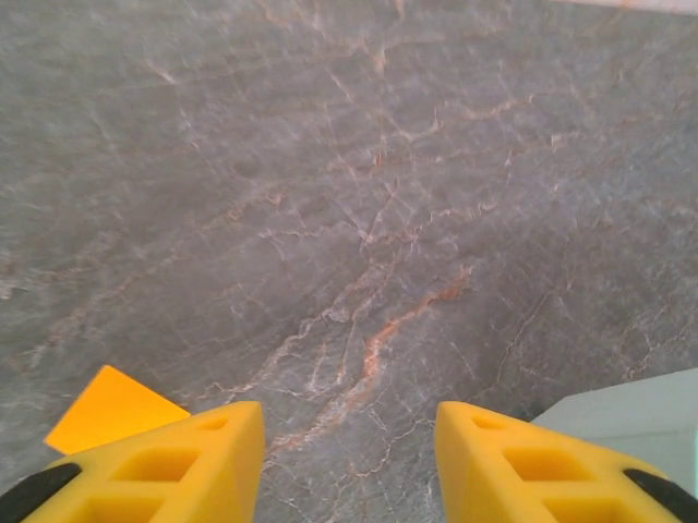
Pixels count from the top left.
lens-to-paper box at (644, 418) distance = 14.8 centimeters
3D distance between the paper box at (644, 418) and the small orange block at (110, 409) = 19.2 centimeters
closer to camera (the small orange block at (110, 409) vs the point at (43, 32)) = the small orange block at (110, 409)
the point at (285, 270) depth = 21.5 centimeters
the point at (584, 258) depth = 27.4 centimeters
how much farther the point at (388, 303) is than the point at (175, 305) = 3.0 centimeters
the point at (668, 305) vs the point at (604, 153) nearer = the point at (668, 305)
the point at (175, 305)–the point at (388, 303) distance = 10.4 centimeters
